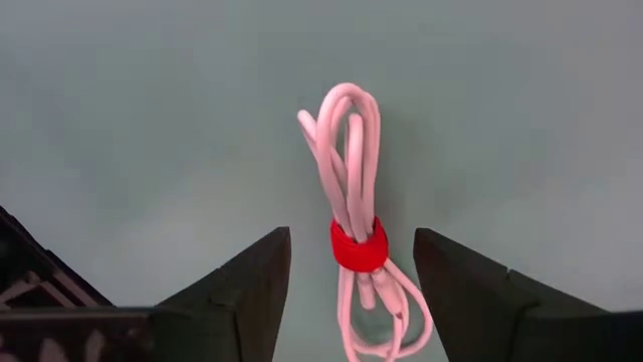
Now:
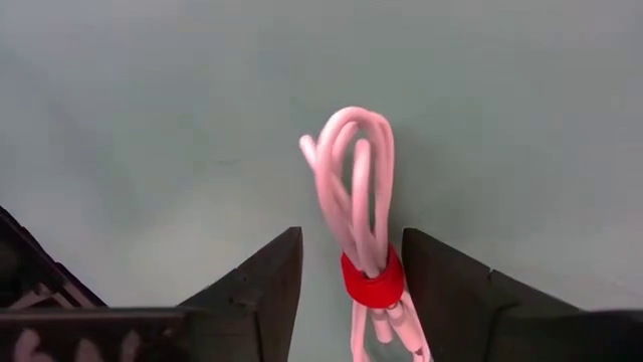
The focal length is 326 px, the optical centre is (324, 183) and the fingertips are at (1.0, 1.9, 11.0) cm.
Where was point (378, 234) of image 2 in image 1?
[366, 200]
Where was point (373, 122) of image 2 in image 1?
[364, 98]
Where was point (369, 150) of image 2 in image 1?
[361, 123]
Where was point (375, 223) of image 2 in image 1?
[364, 190]
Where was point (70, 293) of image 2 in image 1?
[61, 281]
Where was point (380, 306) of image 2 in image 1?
[364, 270]
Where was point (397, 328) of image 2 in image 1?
[380, 291]
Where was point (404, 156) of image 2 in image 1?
[391, 135]
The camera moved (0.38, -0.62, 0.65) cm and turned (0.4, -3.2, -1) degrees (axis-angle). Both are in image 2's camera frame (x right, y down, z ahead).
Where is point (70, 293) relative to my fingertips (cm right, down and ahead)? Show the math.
In image 1: (61, 281)
Lens distortion: small
Without the rotation = (61, 281) rotated by (-0.4, 3.2, 1) degrees = (88, 275)
Shift in x = 88 - 70 = 18 px
Pixels from centre = 88 - 324 = -236 px
Depth = (focal length * move right - pixels from centre * move ahead) / shift = (326 * 0.38 - (-236) * 0.65) / 18 = (123.88 - (-153.4)) / 18 = 277.28 / 18 = 15.4 cm
Right of the camera ~ -12.2 cm
Down from the camera ~ 5.2 cm
From the fingertips = (right, down, depth) - fingertips = (-12.2, 5.2, 15.4) - (1.0, 1.9, 11.0) = (-13.2, 3.3, 4.4) cm
If I closed now, would that point be between the fingertips? no
